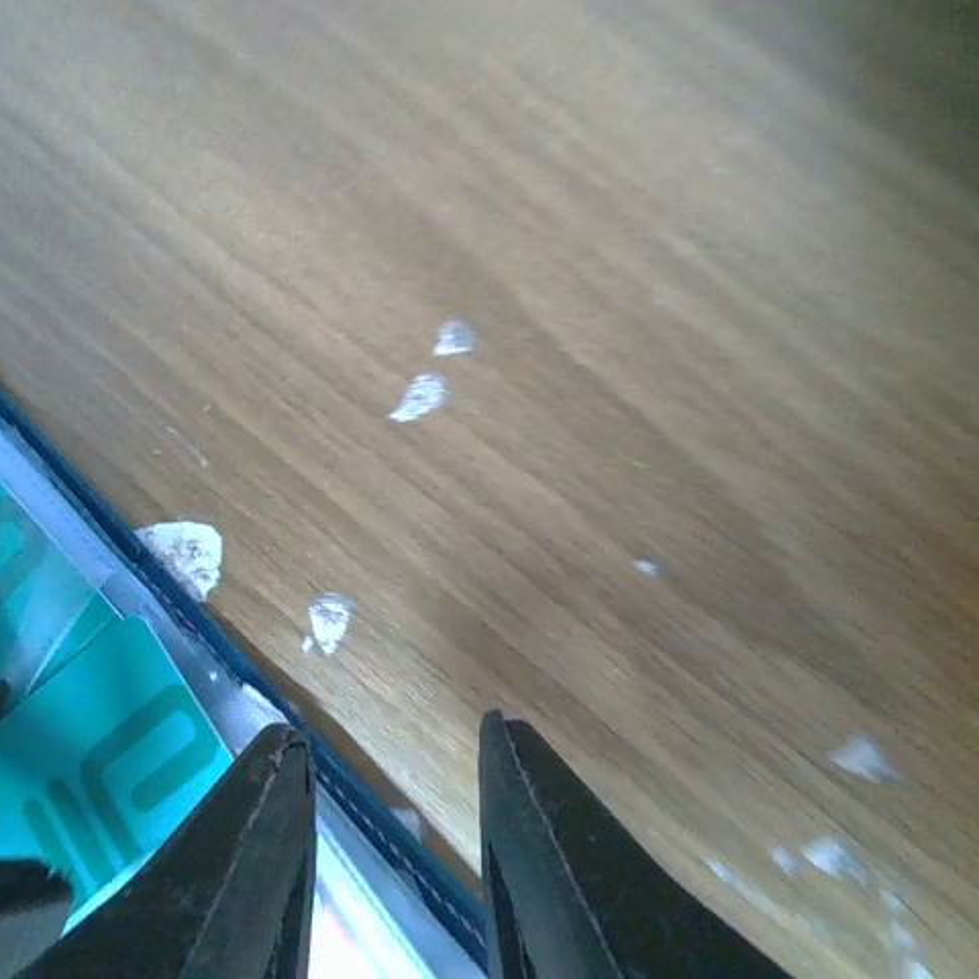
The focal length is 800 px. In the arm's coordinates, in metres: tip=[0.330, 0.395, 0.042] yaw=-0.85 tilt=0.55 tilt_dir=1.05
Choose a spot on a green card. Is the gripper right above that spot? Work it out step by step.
Green card: pixel (96, 765)
Where the gripper would land: (435, 712)
Gap right in the image ~ -0.051 m
Gap up in the image ~ -0.007 m
Image right, in the arm's axes = (cos(yaw), sin(yaw)) = (cos(-0.85), sin(-0.85)) = (0.660, -0.751)
Image up, in the arm's axes = (-sin(yaw), cos(yaw)) = (0.751, 0.660)
Move = gap right * image right + gap up * image up = -0.051 * (0.660, -0.751) + (-0.007) * (0.751, 0.660) = (-0.039, 0.034) m
Goal = tip + move = (0.330, 0.395) + (-0.039, 0.034) = (0.291, 0.429) m
Distance to move = sqrt((-0.039)**2 + 0.034**2) = 0.052 m
Lined up (within 0.02 m)? 0.052 >= 0.02, so no
